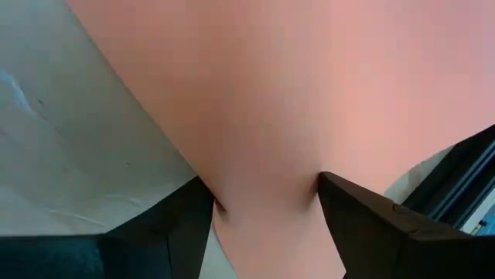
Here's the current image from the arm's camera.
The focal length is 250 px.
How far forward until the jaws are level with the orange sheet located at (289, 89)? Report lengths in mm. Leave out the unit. 10
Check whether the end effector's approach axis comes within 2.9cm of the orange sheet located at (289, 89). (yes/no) no
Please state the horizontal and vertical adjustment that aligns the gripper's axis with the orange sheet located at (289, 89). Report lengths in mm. 7 to the right, then 39 up
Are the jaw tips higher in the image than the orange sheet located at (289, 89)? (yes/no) no
